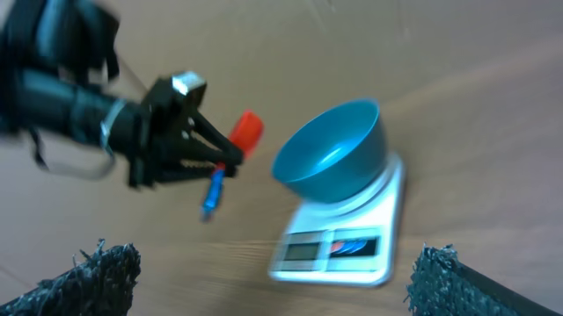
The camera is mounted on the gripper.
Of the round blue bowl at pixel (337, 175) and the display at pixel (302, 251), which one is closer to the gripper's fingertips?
the round blue bowl
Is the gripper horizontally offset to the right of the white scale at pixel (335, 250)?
no
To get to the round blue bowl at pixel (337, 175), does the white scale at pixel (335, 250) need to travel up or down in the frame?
up
